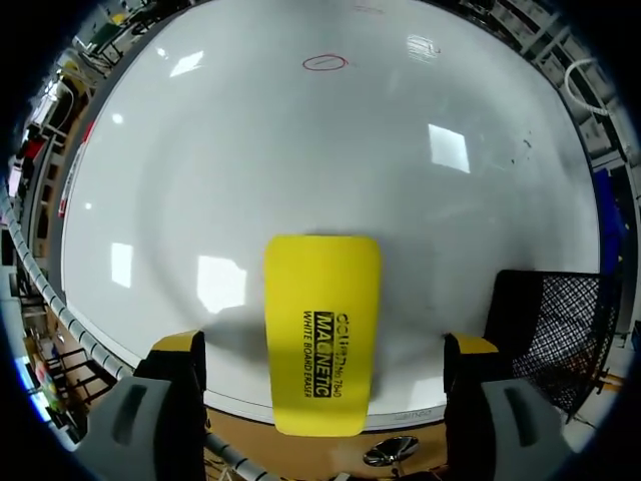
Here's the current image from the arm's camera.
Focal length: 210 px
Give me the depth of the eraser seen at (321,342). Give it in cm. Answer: 8.4 cm
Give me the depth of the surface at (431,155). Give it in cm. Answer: 11.8 cm
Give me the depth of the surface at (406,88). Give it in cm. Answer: 12.2 cm
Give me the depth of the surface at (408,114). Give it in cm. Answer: 12.0 cm
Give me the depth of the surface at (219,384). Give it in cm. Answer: 10.6 cm
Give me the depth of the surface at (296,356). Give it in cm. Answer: 8.4 cm
